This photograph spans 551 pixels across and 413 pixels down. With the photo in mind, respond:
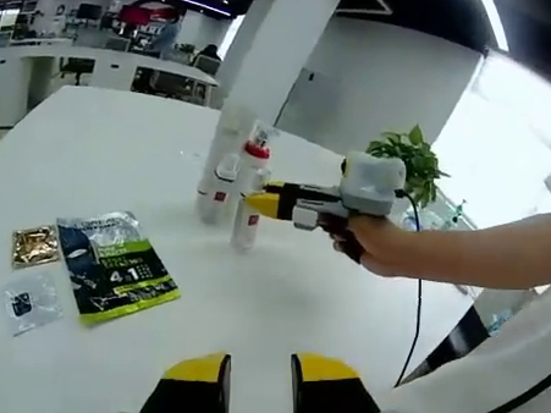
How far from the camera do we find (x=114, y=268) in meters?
0.240

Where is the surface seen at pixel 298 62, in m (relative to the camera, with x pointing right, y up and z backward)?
(0.303, 1.739, -2.764)

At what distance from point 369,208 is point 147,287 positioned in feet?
0.899

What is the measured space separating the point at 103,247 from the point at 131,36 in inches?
168.09

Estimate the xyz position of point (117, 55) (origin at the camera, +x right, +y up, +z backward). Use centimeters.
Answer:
(-137.2, 143.0, -172.3)

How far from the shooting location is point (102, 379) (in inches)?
5.58

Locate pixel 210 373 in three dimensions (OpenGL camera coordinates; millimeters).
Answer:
(-23, -61, -78)

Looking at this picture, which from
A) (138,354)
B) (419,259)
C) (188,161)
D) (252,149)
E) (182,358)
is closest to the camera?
(138,354)

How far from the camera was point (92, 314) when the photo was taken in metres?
0.183

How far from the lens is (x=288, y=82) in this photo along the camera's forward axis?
287.6 cm

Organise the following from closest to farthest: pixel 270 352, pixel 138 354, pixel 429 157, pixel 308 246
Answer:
pixel 138 354 < pixel 270 352 < pixel 308 246 < pixel 429 157

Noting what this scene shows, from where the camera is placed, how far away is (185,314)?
244 millimetres

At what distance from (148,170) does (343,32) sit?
12.497ft

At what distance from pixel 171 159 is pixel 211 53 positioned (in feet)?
12.656

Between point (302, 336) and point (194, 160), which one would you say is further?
point (194, 160)

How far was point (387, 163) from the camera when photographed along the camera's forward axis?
0.906 feet

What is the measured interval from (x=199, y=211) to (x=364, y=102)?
300.4 cm

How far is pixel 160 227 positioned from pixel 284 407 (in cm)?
27.8

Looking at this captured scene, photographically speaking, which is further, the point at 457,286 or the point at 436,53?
the point at 436,53

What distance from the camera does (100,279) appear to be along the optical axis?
0.717ft

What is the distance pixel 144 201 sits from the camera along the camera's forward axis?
364mm

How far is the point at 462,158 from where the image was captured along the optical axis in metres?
1.976

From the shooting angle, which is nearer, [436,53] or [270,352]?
[270,352]
